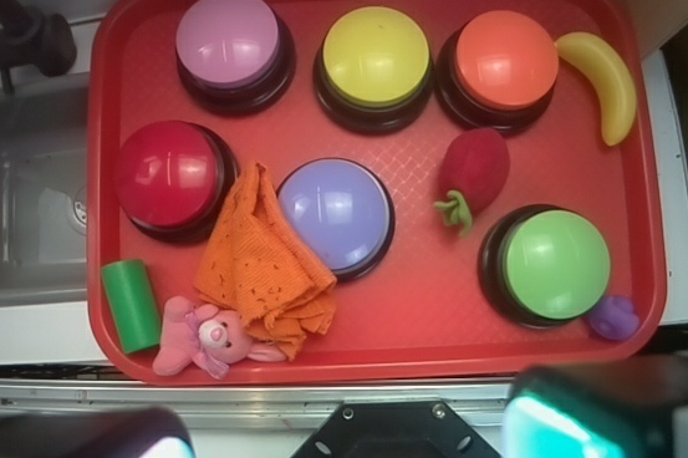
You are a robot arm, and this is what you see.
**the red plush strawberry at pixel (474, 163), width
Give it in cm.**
Something like 4.3 centimeters.

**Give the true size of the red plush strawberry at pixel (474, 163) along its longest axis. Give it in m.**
0.062 meters, roughly.

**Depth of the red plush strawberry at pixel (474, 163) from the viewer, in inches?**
10.1 inches or so.

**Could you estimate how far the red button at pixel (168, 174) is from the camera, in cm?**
Its depth is about 26.6 centimeters.

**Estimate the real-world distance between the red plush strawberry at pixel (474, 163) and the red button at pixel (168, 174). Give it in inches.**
7.8 inches or so.

